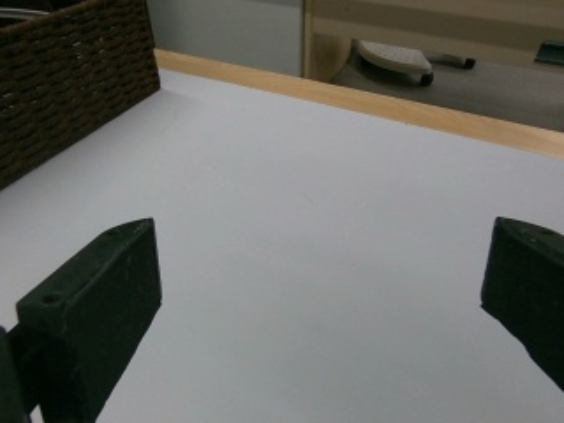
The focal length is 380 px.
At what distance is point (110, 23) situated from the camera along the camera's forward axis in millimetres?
396

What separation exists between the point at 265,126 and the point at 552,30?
3.870 ft

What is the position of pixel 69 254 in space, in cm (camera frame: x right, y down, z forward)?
(-16.1, 3.3, 29.2)

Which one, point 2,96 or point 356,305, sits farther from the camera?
point 2,96

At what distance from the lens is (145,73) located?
45.9cm

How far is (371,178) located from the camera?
0.356 meters

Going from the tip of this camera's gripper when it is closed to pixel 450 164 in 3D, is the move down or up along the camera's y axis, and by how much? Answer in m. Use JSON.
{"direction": "up", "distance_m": 0.052}

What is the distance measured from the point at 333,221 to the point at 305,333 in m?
0.105

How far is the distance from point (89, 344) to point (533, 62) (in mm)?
1504

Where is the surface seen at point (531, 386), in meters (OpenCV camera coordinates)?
(0.144, 0.101, 0.218)

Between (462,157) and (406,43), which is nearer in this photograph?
(462,157)

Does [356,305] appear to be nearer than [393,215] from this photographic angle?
Yes

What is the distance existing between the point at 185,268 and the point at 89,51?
0.257 m

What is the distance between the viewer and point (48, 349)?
61mm

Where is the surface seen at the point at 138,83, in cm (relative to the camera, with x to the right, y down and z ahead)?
(-16.9, -15.1, 45.3)

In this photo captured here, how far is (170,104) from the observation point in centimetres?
46.3

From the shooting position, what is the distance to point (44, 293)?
64 millimetres

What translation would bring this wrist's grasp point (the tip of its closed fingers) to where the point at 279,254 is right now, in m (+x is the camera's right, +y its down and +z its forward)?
(-0.012, 0.026, 0.180)

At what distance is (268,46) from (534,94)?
1242mm

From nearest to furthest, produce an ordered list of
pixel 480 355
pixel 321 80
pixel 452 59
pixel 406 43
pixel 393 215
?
pixel 480 355, pixel 393 215, pixel 406 43, pixel 321 80, pixel 452 59

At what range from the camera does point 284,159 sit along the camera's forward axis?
1.247 ft

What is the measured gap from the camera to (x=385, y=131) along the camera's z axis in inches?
16.31

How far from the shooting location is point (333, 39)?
1.711m

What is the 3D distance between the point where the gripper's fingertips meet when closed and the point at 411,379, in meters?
0.158

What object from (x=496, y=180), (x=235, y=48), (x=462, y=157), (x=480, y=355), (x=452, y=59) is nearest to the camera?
(x=480, y=355)

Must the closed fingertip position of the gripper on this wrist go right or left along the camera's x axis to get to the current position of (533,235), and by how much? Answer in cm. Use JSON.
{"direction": "right", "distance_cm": 4.6}

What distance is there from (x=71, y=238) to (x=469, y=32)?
1.356 meters
